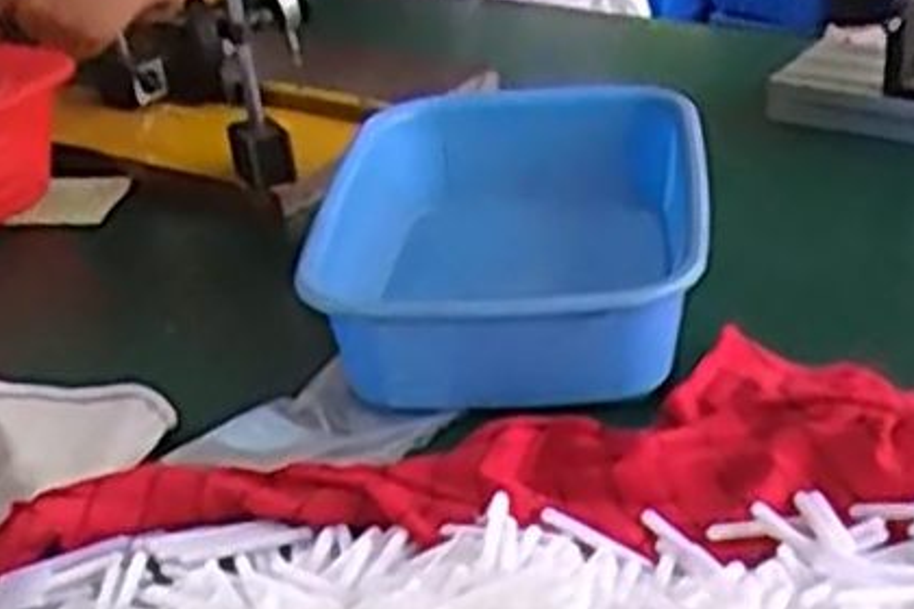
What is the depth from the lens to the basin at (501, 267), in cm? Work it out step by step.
Edges: (298, 254), (710, 252)
Actual span parallel to the image plane ≈ 23.7 cm
Span in pixels = √((710 − 298)² + (254 − 252)²) = 412 px
Focal length ≈ 1540 px
Depth = focal length × actual span ÷ span in pixels = 1540 × 23.7 ÷ 412 = 88.6 cm
